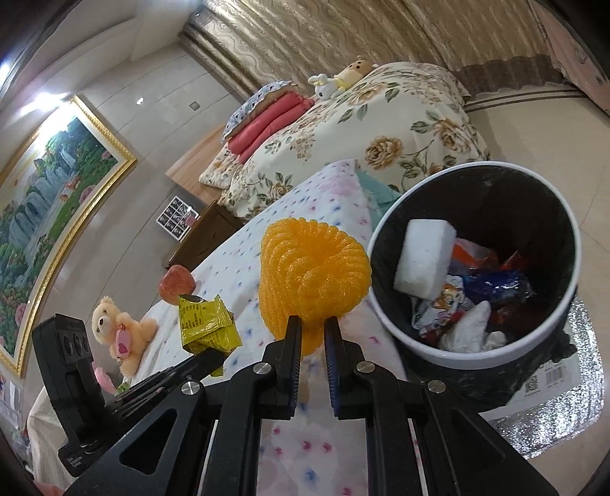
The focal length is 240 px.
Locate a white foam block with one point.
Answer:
(423,259)

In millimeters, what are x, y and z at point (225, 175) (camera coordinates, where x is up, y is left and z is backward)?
(625, 610, -1544)

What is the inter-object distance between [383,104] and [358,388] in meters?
0.828

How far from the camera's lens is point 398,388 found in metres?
0.063

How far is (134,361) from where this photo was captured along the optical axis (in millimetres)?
480

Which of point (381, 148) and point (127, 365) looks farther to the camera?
point (381, 148)

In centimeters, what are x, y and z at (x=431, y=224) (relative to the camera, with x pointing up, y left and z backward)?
(3.8, -12.1, -21.1)

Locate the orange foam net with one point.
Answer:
(313, 267)

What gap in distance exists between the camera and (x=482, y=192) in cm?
20.0

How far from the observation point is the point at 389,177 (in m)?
0.802

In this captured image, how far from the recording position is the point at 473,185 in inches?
7.93

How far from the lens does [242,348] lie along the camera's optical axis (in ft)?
0.747

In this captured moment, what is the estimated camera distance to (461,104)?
84.9 centimetres

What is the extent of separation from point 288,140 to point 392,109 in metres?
0.517

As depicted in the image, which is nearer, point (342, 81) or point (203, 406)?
point (203, 406)

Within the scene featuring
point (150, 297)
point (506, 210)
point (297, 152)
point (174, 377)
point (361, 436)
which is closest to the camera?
point (361, 436)

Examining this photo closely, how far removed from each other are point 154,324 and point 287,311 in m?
0.614

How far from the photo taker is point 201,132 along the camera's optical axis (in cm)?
171.3

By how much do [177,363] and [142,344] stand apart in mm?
338
